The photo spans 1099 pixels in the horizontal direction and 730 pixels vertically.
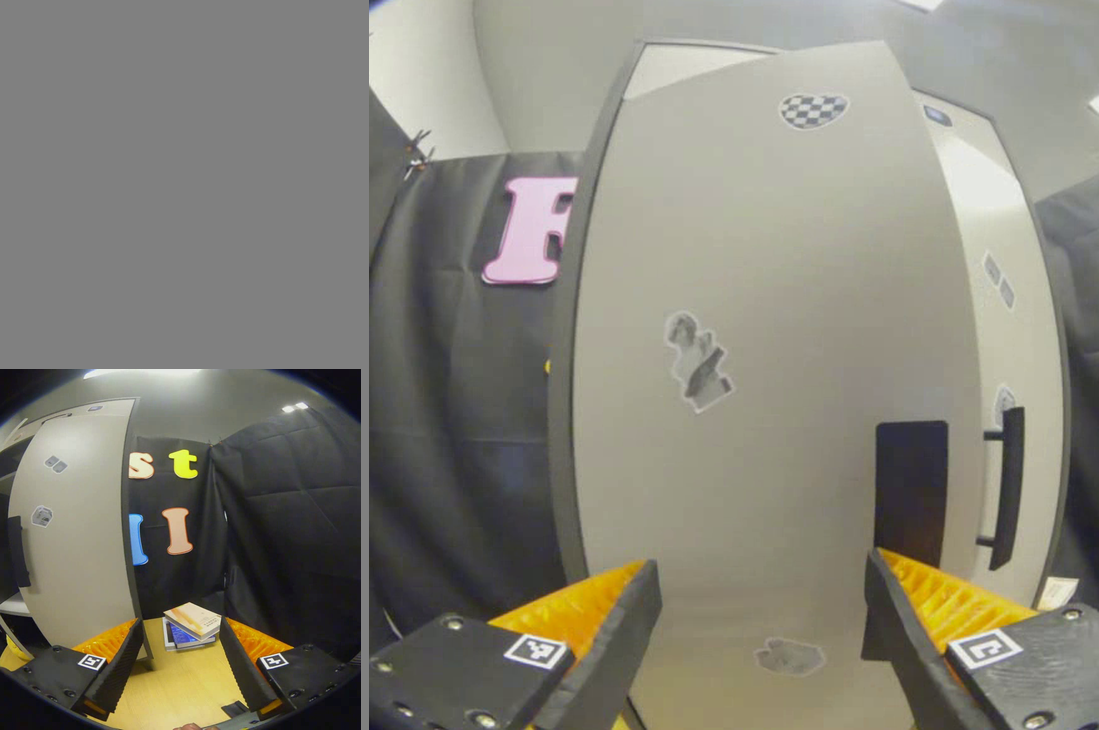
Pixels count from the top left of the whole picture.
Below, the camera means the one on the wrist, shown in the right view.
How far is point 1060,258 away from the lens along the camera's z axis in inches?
36.29

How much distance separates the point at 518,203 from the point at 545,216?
96 mm

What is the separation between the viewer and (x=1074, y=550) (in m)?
0.788

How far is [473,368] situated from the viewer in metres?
0.756

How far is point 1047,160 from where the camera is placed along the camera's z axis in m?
0.959

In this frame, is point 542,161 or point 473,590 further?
point 542,161

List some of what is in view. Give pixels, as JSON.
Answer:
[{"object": "dark handle", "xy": [1012, 490]}]

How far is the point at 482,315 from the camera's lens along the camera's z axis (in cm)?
78.1

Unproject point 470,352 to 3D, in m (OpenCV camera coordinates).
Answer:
(-0.593, -0.030, 0.760)

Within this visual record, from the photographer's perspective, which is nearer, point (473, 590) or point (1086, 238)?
point (473, 590)

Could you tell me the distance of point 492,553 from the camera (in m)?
0.688

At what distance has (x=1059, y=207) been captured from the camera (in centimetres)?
92.9

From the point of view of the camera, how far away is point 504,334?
78.8cm

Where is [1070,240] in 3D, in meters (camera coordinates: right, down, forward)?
(1.113, -0.473, 0.917)

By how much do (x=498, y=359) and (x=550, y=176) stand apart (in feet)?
1.900

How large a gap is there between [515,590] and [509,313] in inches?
28.60

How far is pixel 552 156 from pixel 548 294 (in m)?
0.501
